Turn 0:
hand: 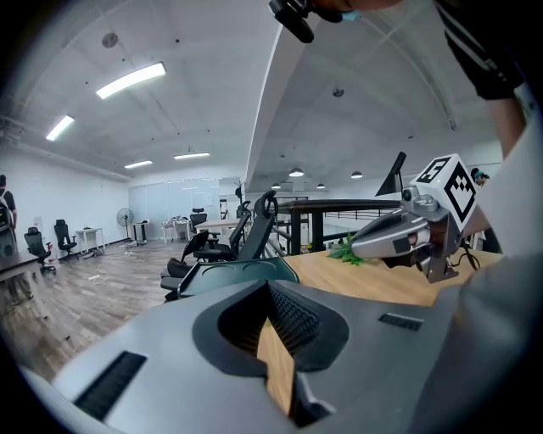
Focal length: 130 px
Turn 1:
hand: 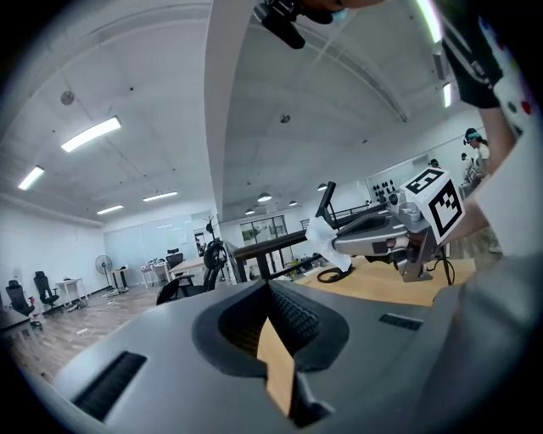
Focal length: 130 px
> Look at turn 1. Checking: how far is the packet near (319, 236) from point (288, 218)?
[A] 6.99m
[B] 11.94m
[A]
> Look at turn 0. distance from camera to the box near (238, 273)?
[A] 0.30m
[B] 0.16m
[A]
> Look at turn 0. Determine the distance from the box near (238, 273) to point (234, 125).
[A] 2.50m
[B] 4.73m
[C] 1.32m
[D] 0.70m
[B]
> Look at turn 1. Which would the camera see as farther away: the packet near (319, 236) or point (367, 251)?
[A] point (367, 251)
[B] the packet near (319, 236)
[B]
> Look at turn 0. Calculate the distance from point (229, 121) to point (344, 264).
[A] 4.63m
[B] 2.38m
[A]
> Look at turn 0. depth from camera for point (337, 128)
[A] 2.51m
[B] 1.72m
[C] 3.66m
[C]
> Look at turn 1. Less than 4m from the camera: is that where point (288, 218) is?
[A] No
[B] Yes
[A]
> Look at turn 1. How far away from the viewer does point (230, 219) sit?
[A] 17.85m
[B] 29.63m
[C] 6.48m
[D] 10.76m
[C]
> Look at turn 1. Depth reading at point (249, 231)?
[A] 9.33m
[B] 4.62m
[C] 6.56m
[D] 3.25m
[C]
